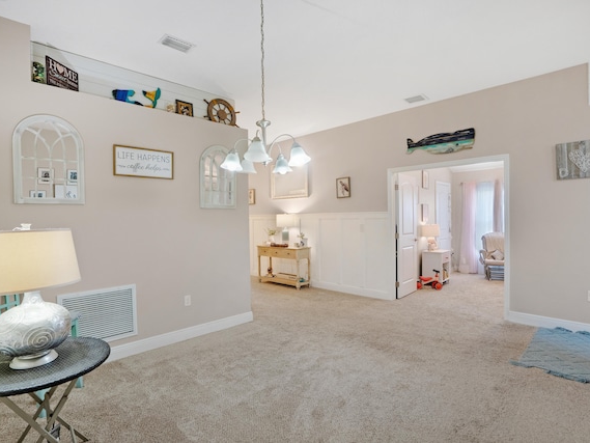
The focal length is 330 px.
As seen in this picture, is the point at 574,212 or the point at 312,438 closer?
the point at 312,438

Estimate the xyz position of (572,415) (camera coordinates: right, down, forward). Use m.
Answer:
(1.77, 1.23, 2.10)

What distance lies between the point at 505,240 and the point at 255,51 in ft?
11.6

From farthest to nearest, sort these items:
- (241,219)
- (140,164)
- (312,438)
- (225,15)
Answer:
(241,219)
(140,164)
(225,15)
(312,438)

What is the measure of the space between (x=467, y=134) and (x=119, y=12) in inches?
154

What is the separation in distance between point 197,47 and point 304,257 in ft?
12.8

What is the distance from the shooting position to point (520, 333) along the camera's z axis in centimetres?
353

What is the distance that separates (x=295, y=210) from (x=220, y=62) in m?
3.47

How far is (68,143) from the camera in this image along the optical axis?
9.32ft

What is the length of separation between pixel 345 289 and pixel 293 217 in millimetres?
1634

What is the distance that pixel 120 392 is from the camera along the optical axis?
2441 millimetres

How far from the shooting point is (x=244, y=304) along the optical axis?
409 centimetres

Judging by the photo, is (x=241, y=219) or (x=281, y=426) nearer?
(x=281, y=426)

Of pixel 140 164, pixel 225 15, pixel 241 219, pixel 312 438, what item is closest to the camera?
pixel 312 438

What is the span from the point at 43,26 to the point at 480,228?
26.9 feet

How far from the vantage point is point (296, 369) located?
2.79m

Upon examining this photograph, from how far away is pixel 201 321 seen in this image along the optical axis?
12.1ft

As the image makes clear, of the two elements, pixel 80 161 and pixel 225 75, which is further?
pixel 225 75

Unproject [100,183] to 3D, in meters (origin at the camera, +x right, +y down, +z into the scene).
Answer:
(-1.78, -0.35, 2.99)

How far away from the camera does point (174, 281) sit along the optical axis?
348 centimetres

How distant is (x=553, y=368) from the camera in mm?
2707

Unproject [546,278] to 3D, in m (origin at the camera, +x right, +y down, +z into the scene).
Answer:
(2.81, 0.64, 3.68)

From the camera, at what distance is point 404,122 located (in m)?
4.77
